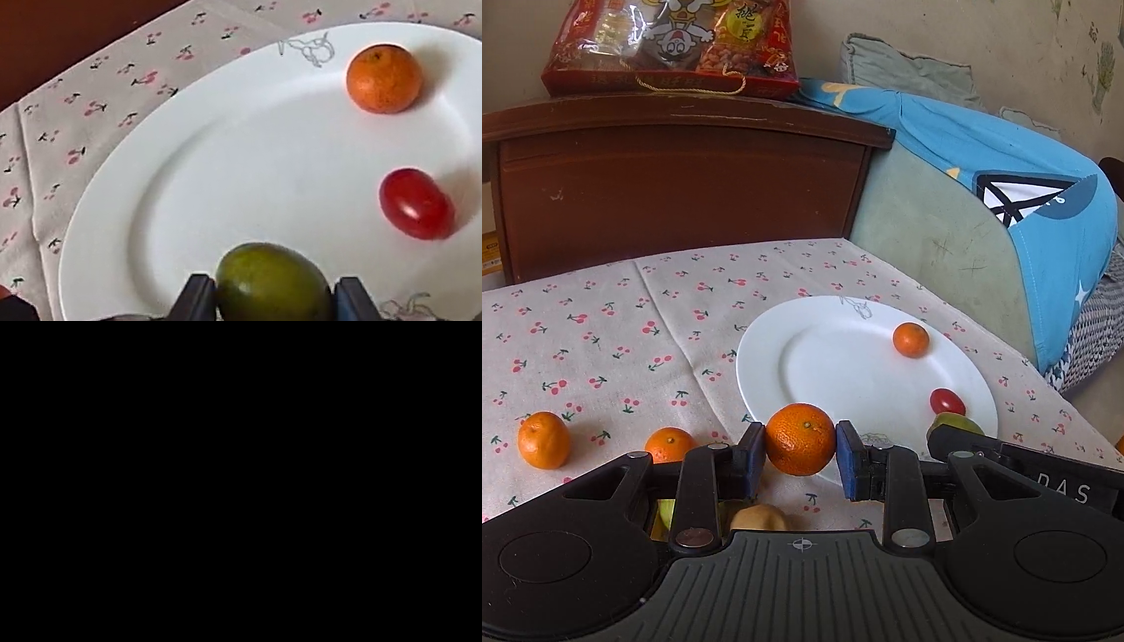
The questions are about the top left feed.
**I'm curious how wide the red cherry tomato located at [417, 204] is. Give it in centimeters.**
2.0 cm

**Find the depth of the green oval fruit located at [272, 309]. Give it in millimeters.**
136 mm

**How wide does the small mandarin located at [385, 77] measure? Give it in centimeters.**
3.3 cm

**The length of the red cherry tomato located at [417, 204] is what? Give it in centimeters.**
2.9 cm

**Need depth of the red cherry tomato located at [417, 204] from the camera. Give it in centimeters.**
20.9 cm

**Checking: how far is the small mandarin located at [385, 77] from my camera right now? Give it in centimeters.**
25.9 cm

